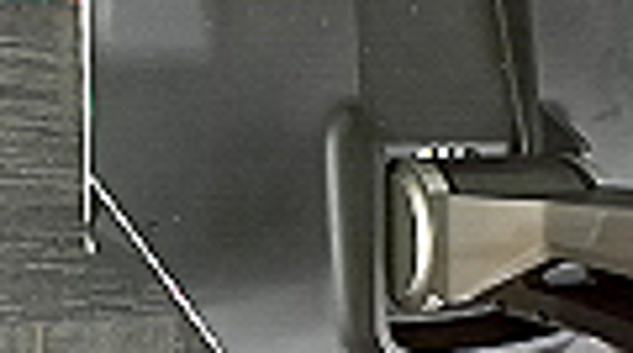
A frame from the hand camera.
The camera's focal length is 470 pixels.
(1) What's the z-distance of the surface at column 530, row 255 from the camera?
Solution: 275 millimetres.
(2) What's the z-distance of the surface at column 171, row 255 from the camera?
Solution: 373 millimetres.
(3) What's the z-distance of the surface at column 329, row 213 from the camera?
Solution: 402 millimetres.
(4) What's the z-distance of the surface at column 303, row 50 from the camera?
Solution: 418 millimetres.
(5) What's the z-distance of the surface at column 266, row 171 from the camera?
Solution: 396 millimetres.
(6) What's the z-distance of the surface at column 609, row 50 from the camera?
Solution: 509 millimetres.
